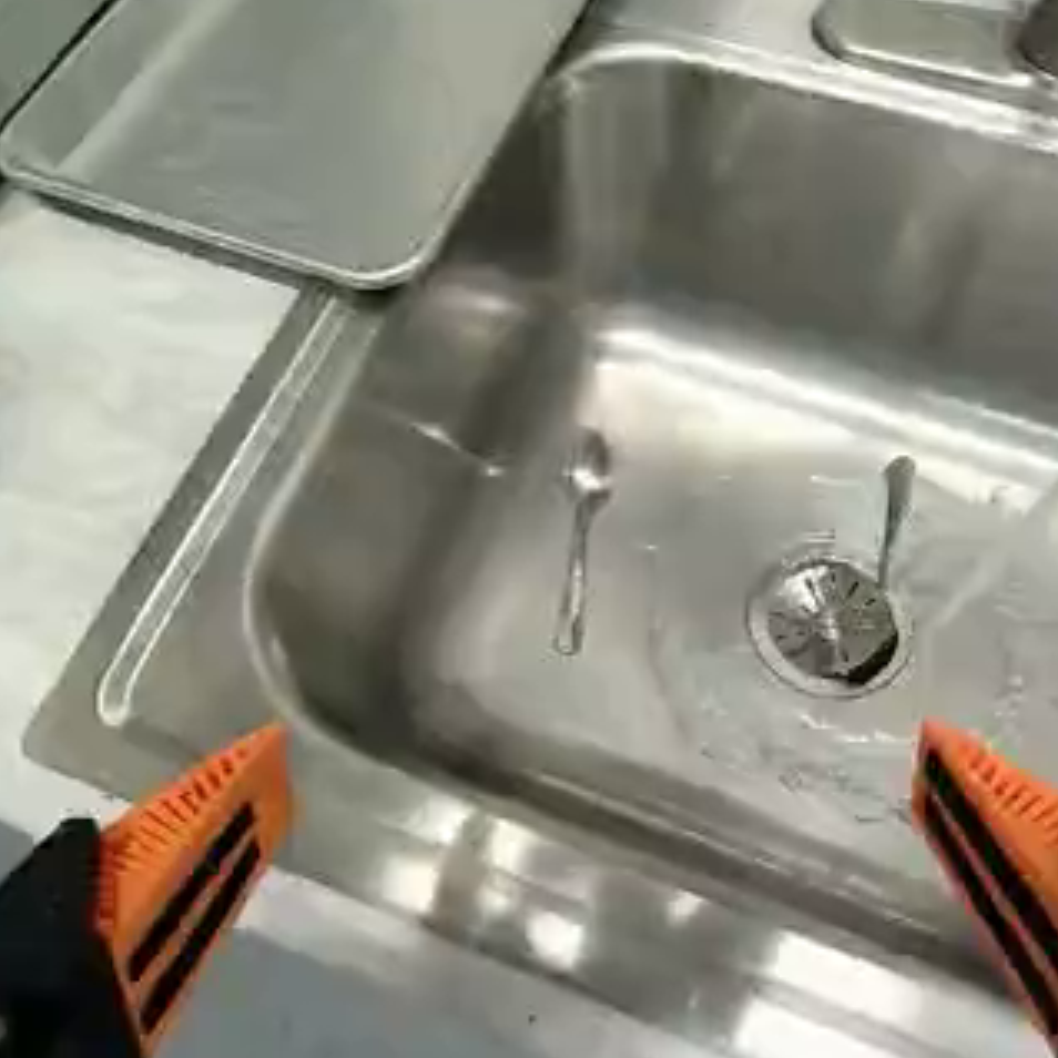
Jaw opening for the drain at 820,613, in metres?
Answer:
That'd be about 0.098 m.
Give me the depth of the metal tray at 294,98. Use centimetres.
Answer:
About 42.1 cm from the camera.
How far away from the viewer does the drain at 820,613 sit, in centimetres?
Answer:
It's roughly 54.4 cm from the lens.
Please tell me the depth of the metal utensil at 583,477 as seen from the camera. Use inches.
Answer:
Its depth is about 22.1 in.
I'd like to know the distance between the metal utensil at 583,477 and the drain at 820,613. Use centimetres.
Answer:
I'd say 18.9 cm.
